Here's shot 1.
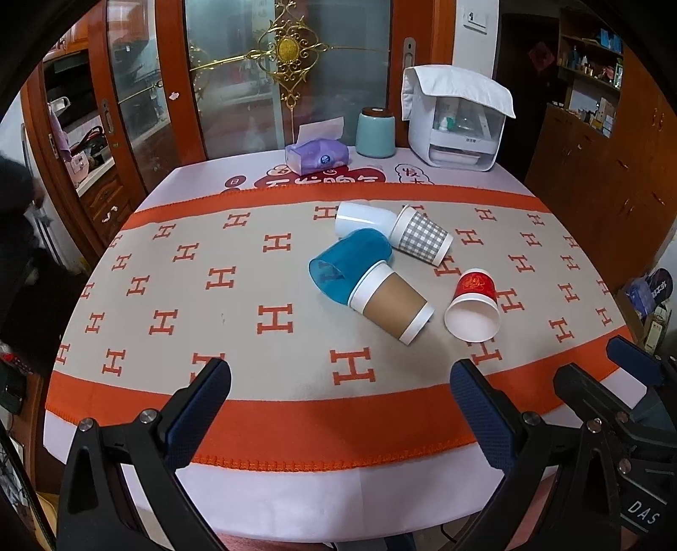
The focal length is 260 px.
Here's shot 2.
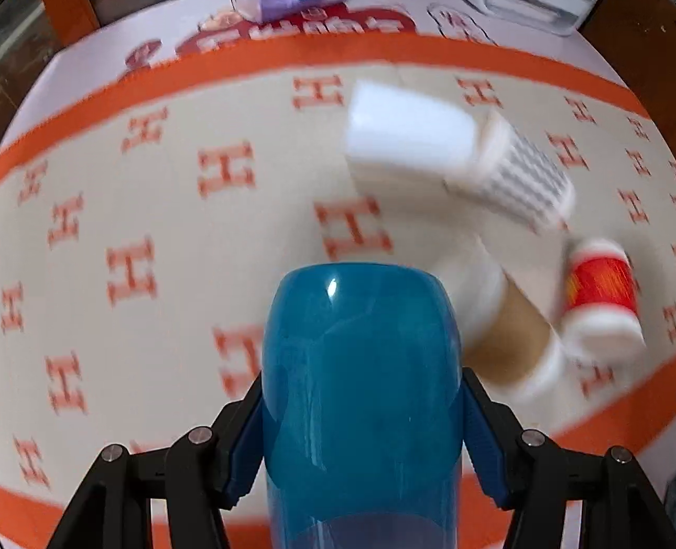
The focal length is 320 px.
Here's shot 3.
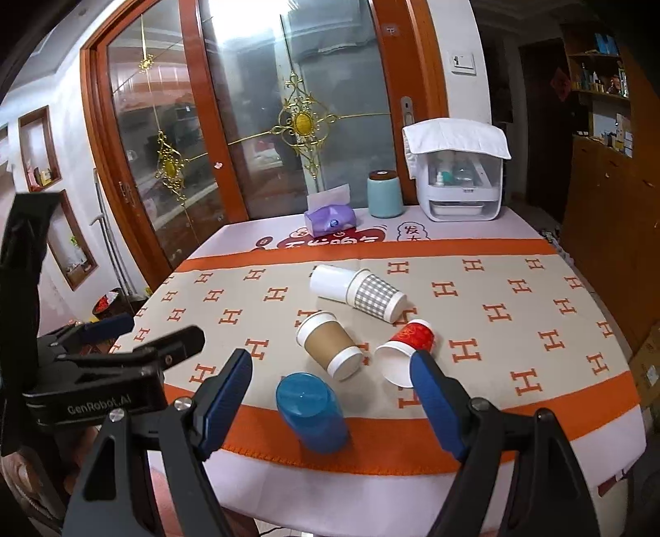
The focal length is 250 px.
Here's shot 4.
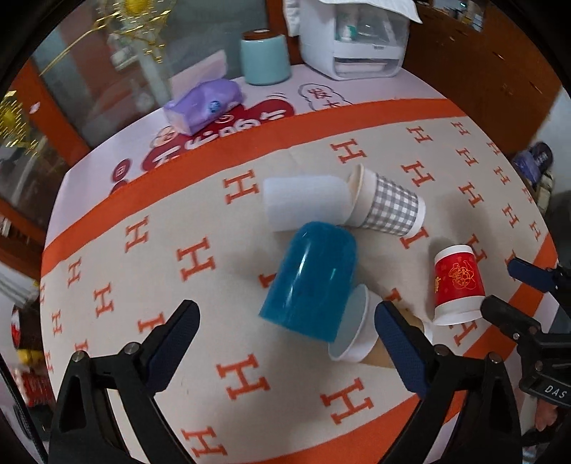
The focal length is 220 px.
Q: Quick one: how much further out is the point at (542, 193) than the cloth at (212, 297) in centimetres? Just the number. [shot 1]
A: 121.4
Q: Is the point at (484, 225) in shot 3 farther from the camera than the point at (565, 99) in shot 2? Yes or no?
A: yes
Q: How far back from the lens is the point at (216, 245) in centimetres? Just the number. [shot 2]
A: 21.7
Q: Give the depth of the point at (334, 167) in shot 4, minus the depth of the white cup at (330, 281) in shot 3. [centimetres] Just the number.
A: -15.8
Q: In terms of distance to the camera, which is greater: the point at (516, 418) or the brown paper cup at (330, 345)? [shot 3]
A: brown paper cup at (330, 345)
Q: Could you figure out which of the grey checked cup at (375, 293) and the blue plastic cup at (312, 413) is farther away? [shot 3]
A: grey checked cup
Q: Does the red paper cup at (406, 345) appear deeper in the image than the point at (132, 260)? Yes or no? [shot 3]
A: no
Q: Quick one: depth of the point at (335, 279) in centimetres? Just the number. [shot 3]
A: 44.9
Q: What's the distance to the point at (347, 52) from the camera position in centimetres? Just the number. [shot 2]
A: 29.1
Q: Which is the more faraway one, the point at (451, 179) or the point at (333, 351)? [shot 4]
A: point at (451, 179)
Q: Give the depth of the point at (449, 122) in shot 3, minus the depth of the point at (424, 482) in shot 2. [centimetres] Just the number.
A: 45.1
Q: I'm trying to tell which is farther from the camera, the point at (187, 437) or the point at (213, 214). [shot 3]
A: point at (213, 214)
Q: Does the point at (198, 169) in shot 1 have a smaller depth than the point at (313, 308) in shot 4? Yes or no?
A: no
